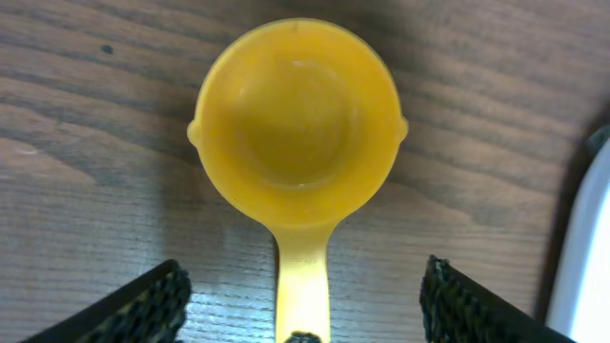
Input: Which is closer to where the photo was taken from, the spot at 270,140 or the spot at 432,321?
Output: The spot at 432,321 is in front.
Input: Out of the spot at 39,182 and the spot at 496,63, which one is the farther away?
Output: The spot at 496,63 is farther.
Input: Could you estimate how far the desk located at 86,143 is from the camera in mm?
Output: Looks like 117mm.
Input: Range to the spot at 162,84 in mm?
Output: It's 120mm away.
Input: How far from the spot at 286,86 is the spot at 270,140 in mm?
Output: Just about 22mm.
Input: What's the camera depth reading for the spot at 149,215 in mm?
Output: I'd say 122mm.
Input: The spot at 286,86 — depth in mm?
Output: I'd say 119mm.
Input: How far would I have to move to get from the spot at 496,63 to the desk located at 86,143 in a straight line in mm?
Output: Best guess: 176mm.
